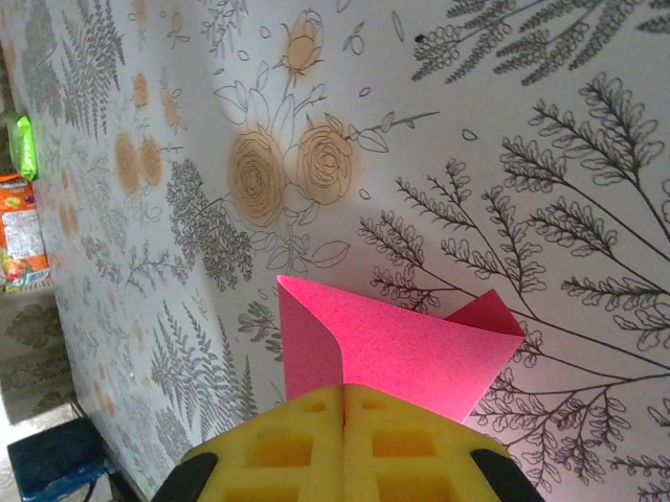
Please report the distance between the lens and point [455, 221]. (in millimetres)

107 millimetres

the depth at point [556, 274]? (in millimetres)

91 millimetres

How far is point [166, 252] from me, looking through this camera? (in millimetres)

246 millimetres

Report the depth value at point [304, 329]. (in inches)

4.6 inches

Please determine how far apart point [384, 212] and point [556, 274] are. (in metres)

0.050 metres

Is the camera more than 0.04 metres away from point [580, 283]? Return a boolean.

true

